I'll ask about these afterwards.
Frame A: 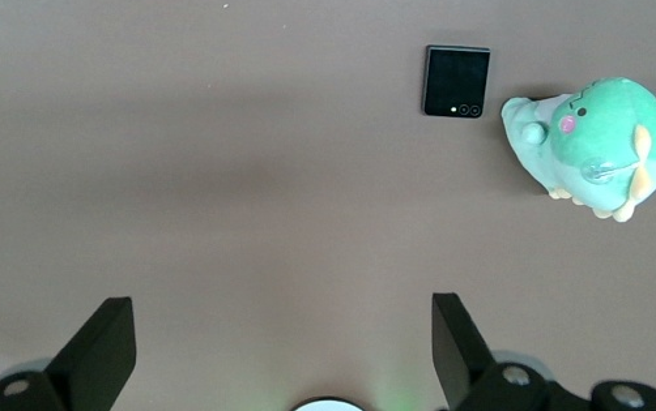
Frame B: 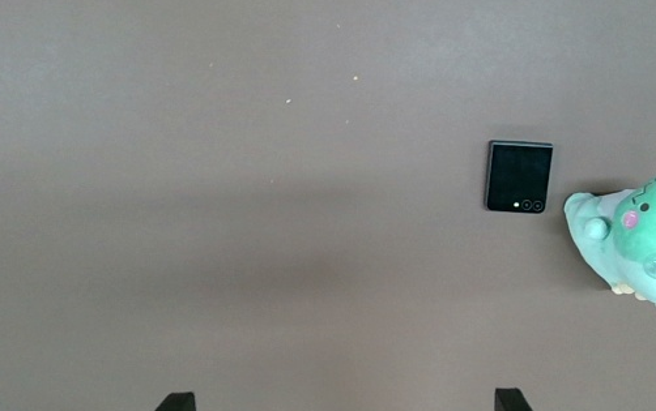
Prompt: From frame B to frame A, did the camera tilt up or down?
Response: Down.

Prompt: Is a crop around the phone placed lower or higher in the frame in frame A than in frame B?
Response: Higher.

